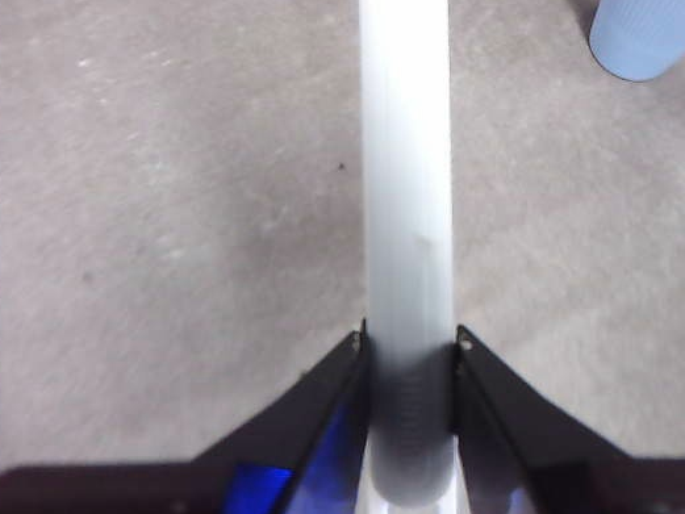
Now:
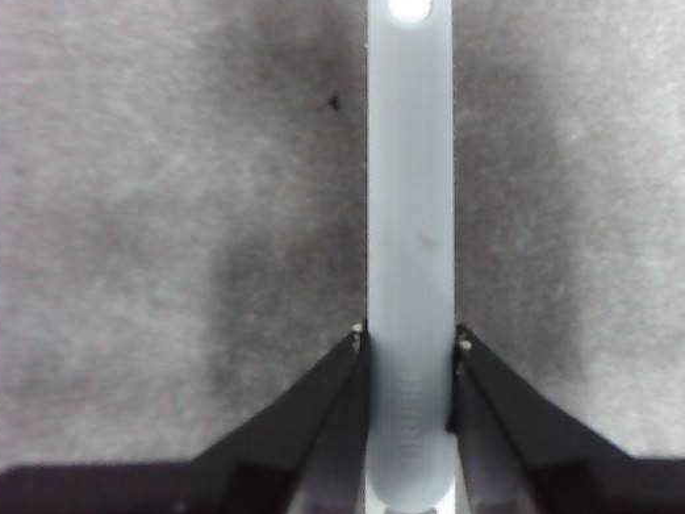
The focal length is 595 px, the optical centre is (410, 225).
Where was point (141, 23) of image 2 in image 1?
[246, 159]
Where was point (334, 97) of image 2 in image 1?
[341, 164]
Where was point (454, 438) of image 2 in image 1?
moved
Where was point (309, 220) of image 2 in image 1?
[349, 217]
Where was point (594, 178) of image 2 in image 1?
[465, 162]
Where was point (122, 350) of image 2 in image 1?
[289, 292]
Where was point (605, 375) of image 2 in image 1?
[498, 240]
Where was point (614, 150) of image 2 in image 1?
[469, 148]
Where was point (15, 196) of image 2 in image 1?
[219, 246]
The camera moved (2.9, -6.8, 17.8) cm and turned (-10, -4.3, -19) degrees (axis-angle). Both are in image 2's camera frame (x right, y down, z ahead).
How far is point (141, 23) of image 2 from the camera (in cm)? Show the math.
In image 1: (246, 159)
Lens distortion: small
Corrected for the turn = (246, 159) rotated by (10, 4.3, 19) degrees = (335, 10)
Disparity in x = 335 − 141 = 194 px
Pixels from centre = 335 − 410 = -75 px
Depth = (focal length × move right − pixels from centre × move ahead) / disparity = (595 × 2.9 − (-75) × 17.8) / 194 = (1725.5 − (-1335)) / 194 = 3060.5 / 194 = 15.8 cm
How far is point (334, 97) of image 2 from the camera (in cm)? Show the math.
In image 1: (341, 164)
Lens distortion: small
Corrected for the turn = (341, 164) rotated by (10, 4.3, 19) degrees = (425, 46)
Disparity in x = 425 − 334 = 91 px
Pixels from centre = 425 − 410 = 15 px
Depth = (focal length × move right − pixels from centre × move ahead) / disparity = (595 × 2.9 − 15 × 17.8) / 91 = (1725.5 − 267) / 91 = 1458.5 / 91 = 16.0 cm
